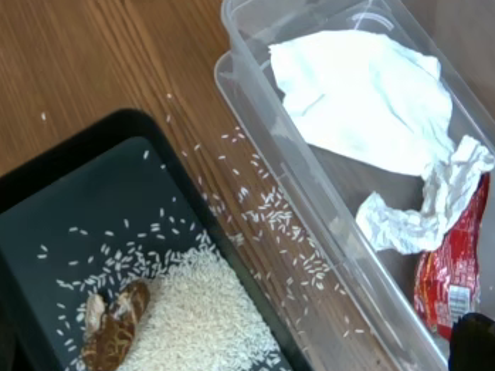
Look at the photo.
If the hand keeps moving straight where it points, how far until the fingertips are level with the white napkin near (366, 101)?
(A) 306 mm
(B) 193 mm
(A)
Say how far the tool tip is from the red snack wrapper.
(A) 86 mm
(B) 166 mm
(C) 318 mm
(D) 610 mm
(C)
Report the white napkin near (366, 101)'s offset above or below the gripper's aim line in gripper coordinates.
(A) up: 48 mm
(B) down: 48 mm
(B)
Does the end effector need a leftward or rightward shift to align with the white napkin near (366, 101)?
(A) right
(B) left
(A)
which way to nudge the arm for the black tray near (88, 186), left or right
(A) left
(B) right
(A)
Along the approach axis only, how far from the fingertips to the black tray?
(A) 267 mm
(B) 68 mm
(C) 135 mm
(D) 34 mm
(A)
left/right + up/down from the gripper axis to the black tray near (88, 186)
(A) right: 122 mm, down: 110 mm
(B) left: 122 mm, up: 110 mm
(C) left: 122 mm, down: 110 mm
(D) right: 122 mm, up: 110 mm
(C)
